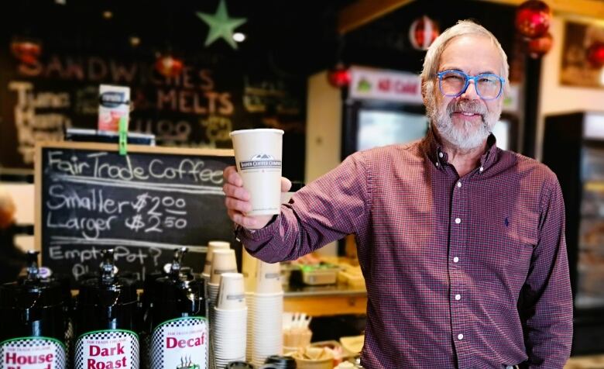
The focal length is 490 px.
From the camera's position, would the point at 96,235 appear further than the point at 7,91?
No

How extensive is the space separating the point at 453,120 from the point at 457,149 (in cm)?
12

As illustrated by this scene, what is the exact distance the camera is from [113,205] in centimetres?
217

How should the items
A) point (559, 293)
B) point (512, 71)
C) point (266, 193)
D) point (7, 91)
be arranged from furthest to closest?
point (512, 71) > point (7, 91) > point (559, 293) > point (266, 193)

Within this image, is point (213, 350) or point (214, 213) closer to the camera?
point (213, 350)

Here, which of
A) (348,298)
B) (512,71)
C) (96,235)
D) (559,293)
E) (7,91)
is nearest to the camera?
(559,293)

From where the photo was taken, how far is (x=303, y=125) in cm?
580

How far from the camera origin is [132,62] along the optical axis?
17.1 ft

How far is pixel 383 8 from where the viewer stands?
4.50 metres

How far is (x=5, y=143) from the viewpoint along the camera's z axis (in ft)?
16.1

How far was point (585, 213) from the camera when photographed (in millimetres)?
5344

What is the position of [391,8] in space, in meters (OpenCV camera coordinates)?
(0.80, -1.57, 4.38)

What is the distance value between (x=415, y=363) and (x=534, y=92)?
5.42 m

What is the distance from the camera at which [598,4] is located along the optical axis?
14.6ft

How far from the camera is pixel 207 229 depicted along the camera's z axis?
88.2 inches

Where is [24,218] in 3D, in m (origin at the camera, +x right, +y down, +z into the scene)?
(-2.60, 0.32, 4.60)

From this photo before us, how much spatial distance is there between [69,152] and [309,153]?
3927mm

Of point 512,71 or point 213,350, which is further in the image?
point 512,71

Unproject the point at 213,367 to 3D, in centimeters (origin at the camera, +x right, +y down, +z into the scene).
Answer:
(-31, 65, 175)

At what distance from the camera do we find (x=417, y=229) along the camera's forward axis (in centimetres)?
155

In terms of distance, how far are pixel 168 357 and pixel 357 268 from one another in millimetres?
1774

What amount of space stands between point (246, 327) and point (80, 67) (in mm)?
4171

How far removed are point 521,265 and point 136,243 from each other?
155 centimetres
